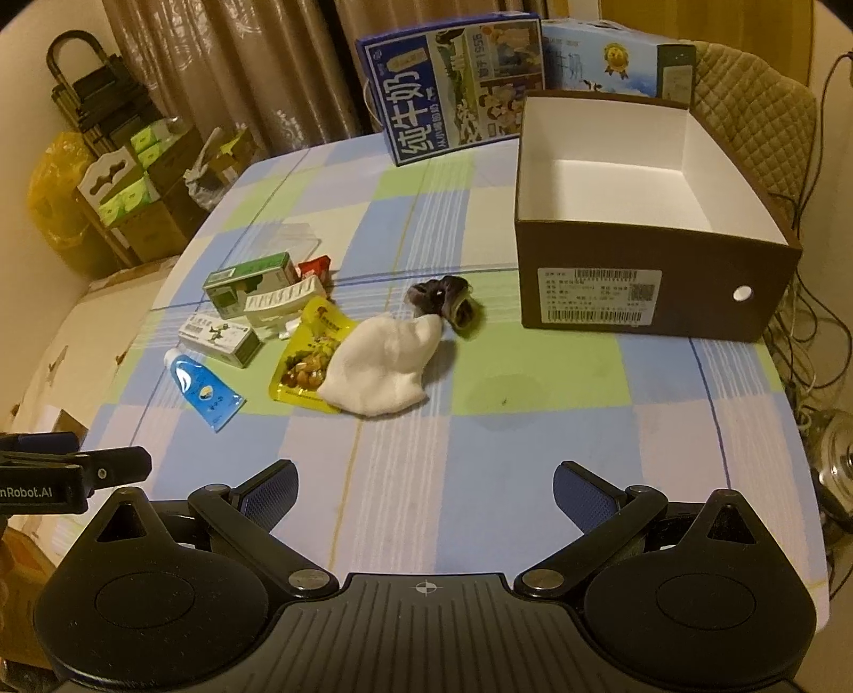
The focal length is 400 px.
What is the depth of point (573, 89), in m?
0.51
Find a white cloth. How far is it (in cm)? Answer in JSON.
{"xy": [374, 371], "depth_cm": 32.1}
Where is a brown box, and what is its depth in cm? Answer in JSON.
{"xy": [644, 230], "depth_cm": 23.9}
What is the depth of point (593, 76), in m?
0.46
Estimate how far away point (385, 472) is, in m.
0.30
